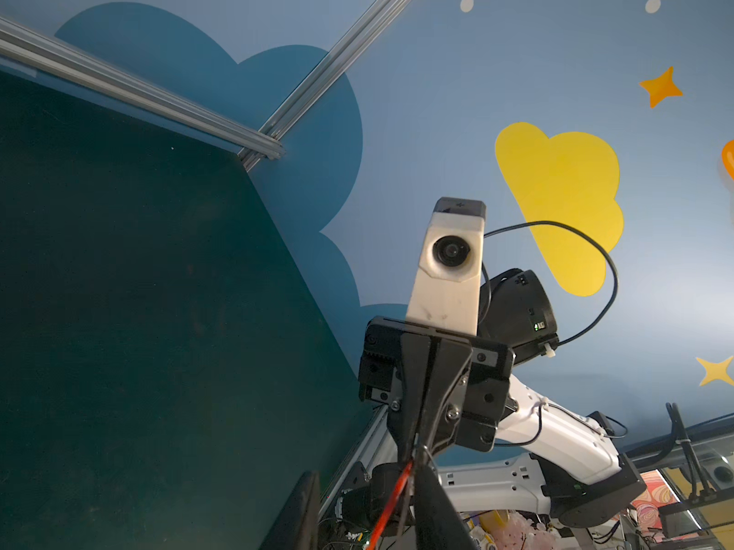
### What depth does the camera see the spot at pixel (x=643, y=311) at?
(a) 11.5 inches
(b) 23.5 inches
b

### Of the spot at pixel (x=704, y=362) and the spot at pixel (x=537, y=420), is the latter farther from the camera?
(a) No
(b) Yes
a

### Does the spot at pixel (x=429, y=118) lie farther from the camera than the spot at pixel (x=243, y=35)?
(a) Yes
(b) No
a

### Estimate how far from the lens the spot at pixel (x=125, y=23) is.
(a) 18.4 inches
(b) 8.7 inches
a

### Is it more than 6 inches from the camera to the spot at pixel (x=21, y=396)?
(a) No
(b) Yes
b

